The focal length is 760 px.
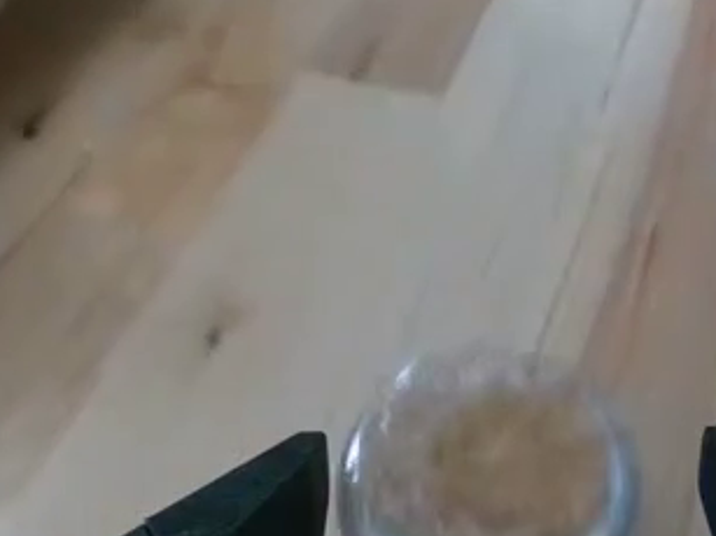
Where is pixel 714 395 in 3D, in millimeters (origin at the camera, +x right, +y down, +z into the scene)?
(74, 26, 148)

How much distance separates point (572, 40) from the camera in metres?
0.219

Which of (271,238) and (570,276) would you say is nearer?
(570,276)

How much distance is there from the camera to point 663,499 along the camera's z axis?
0.137m

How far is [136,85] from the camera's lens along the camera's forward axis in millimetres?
239

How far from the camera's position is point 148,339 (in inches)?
7.16

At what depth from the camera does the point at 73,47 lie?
25.6 centimetres

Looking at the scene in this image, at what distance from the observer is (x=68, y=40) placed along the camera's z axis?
258mm

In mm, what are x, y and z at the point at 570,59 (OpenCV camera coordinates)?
(61, -59, 214)

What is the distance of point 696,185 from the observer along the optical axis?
7.09 inches

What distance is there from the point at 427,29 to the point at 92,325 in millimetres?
128

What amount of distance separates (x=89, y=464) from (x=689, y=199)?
0.493ft

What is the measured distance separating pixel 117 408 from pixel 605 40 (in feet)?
0.537

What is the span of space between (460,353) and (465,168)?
55 millimetres

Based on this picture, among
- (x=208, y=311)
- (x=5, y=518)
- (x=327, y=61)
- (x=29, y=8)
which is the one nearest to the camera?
(x=5, y=518)

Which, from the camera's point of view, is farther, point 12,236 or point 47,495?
point 12,236

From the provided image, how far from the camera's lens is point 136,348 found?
0.181m
